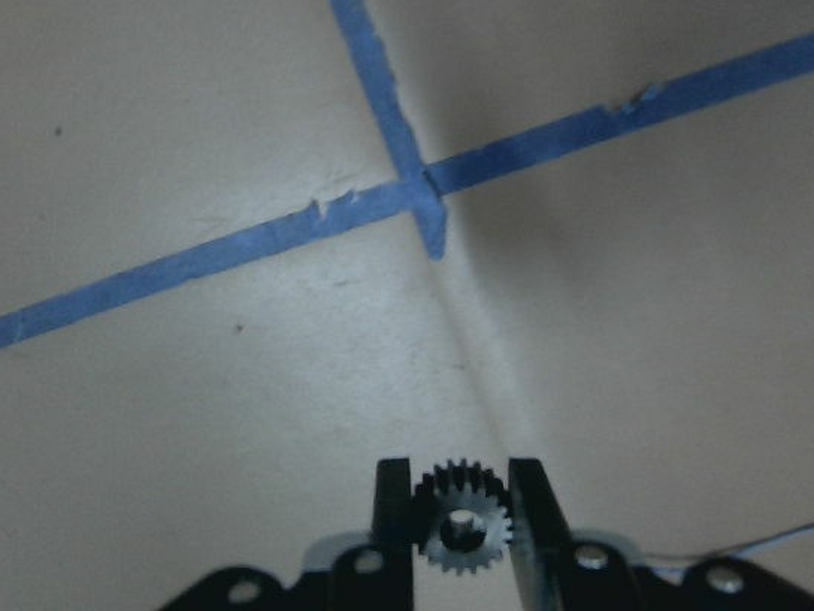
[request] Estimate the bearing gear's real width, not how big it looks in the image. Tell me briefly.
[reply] Close to 1.6 cm.
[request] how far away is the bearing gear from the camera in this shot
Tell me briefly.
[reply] 13.7 cm from the camera.
